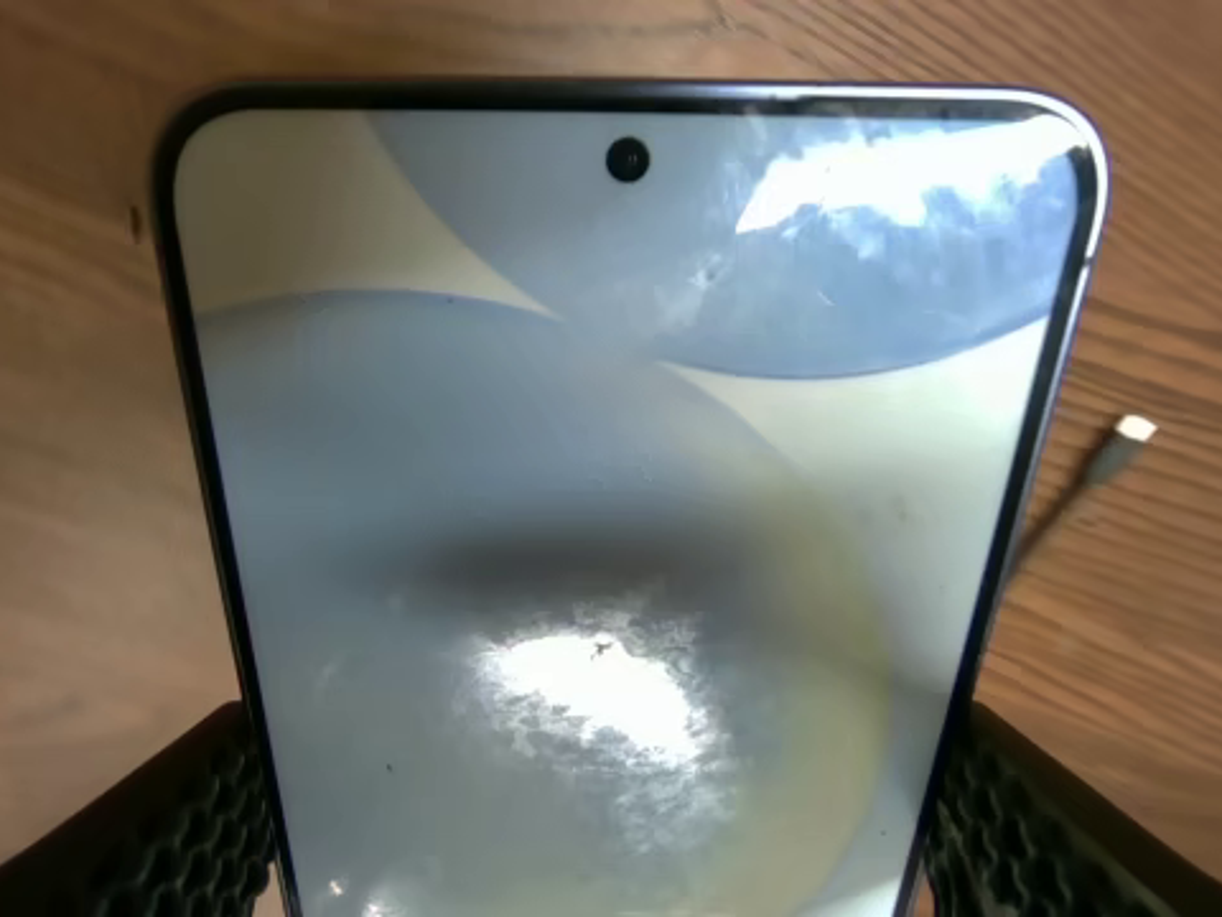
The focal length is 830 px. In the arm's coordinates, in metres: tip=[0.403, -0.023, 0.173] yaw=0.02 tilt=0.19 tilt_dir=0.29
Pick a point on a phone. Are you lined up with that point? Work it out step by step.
Phone: pixel (619, 332)
Going straight down, the gripper lands at: (566, 752)
Gap right in the image ≈ 0.002 m
Gap up in the image ≈ 0.051 m
Image right, in the arm's axes = (cos(yaw), sin(yaw)) = (cos(0.02), sin(0.02)) = (1.000, 0.020)
Image up, in the arm's axes = (-sin(yaw), cos(yaw)) = (-0.020, 1.000)
Move = gap right * image right + gap up * image up = 0.002 * (1.000, 0.020) + 0.051 * (-0.020, 1.000) = (0.001, 0.051) m
New position = tip + move = (0.403, -0.023) + (0.001, 0.051) = (0.404, 0.028) m
Distance to move = sqrt(0.001^2 + 0.051^2) = 0.051 m
Lined up (within 0.02 m)? 0.051 >= 0.02, so no
